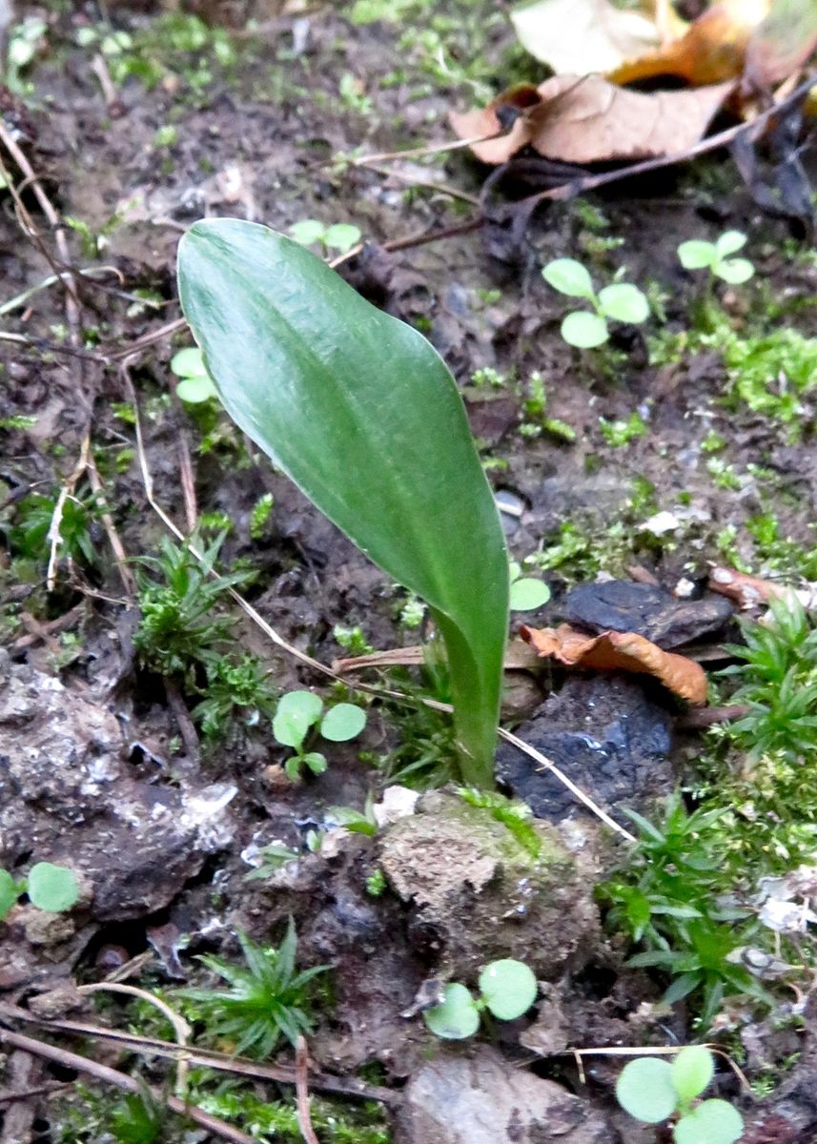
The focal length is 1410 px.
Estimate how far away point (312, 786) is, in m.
0.228
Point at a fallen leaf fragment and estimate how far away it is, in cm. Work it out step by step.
Location: (590, 121)
Opposite edges: (453, 128), (716, 112)
Size in pixels = √((716 − 453)² + (128 − 112)²) = 263 px
True size ≈ 5.6 cm
Distance from the camera = focal length × true size / size in pixels = 1410 × 5.6 / 263 = 30.0 cm
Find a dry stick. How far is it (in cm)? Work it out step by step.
Location: (326, 669)
Opposite edges: (120, 372), (633, 839)
Size in pixels = √((633 − 120)² + (839 − 372)²) = 694 px
True size ≈ 11.0 cm
Distance from the camera = focal length × true size / size in pixels = 1410 × 11.0 / 694 = 22.3 cm
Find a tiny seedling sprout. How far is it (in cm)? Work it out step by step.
Location: (493, 997)
Opposite edges: (428, 1026), (533, 976)
Size in pixels = √((533 − 428)² + (1026 − 976)²) = 116 px
True size ≈ 1.6 cm
Distance from the camera = focal length × true size / size in pixels = 1410 × 1.6 / 116 = 19.4 cm
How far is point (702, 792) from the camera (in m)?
0.221
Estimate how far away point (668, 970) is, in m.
0.205
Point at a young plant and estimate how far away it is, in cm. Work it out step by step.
Location: (361, 439)
Opposite edges: (220, 218), (490, 782)
Size in pixels = √((490 − 220)² + (782 − 218)²) = 625 px
True size ≈ 8.6 cm
Distance from the camera = focal length × true size / size in pixels = 1410 × 8.6 / 625 = 19.4 cm
